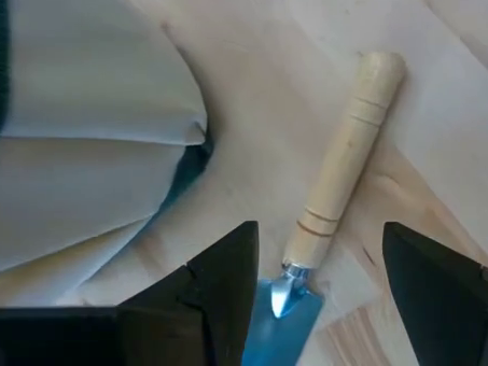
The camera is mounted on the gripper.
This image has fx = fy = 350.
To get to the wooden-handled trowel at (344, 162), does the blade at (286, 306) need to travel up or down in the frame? up
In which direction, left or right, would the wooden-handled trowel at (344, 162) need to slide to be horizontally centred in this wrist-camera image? left
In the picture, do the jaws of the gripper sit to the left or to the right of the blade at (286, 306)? right
